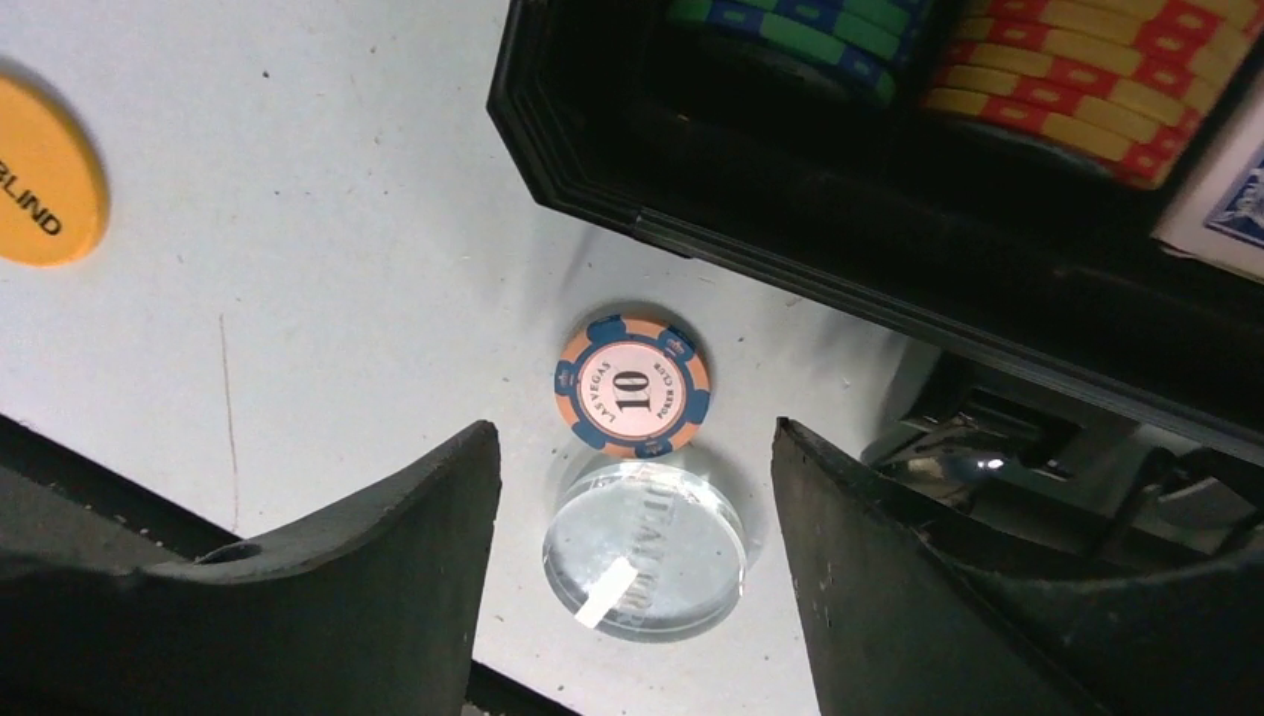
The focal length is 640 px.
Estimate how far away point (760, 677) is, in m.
0.202
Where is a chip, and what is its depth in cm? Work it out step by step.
Location: (629, 376)
Edges: (555, 386), (710, 386)
Apparent size = 710 - 555 = 155 px
Actual size: about 4.0 cm
Distance from the camera = focal length * actual size / apparent size = 640 * 4.0 / 155 = 16.5 cm
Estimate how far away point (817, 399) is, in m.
0.162
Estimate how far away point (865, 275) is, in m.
0.100
